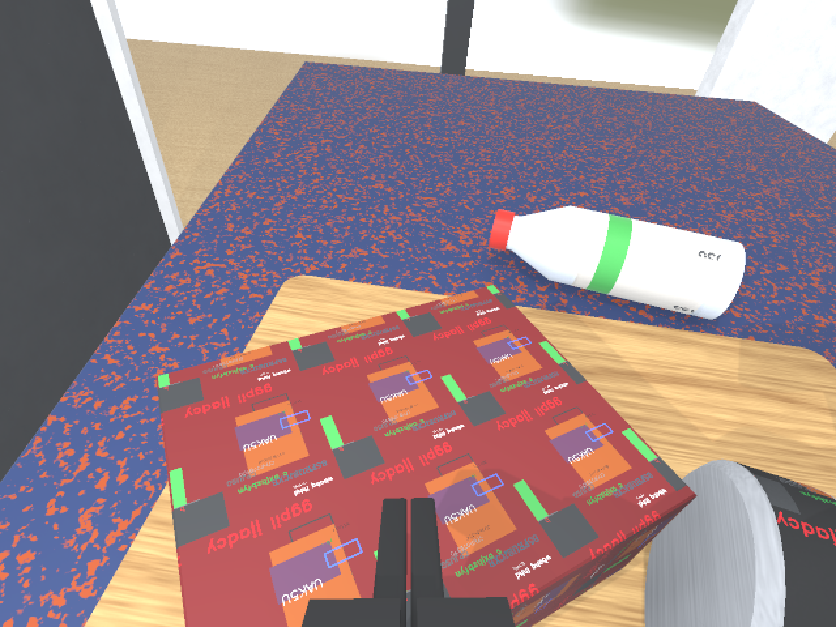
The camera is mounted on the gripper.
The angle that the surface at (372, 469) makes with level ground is 0°.
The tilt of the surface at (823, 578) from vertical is 77°.
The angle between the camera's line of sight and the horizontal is 42°.
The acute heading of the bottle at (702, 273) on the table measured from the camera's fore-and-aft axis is 76°.
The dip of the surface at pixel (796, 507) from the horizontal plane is 14°.
